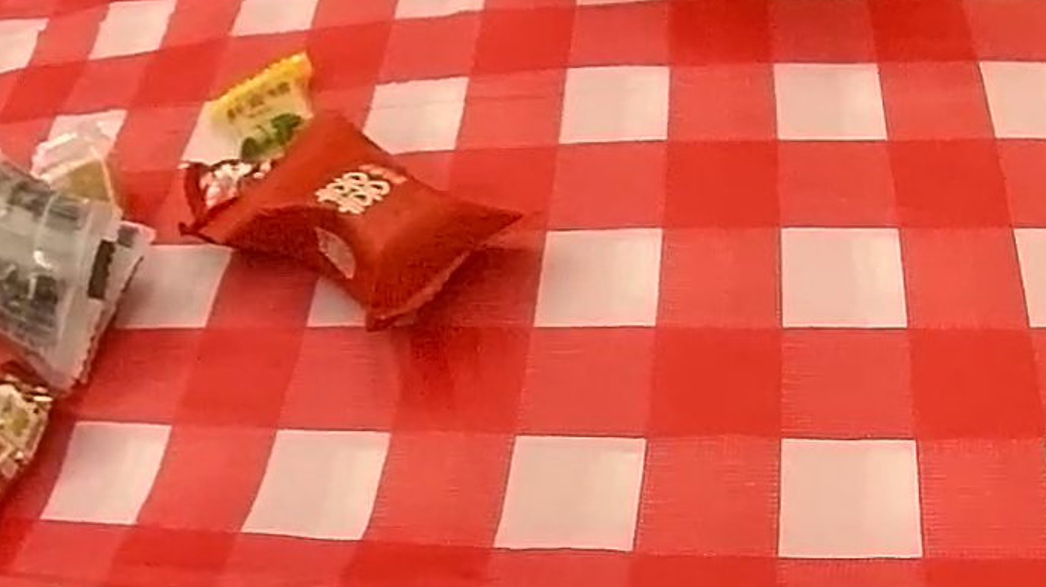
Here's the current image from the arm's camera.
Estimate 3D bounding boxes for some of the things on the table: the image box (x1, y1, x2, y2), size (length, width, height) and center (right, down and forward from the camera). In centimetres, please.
brown wrapped candy: [185, 113, 521, 328]; [7.6, 4.0, 2.7]; [-4.3, -1.7, 26.3] cm

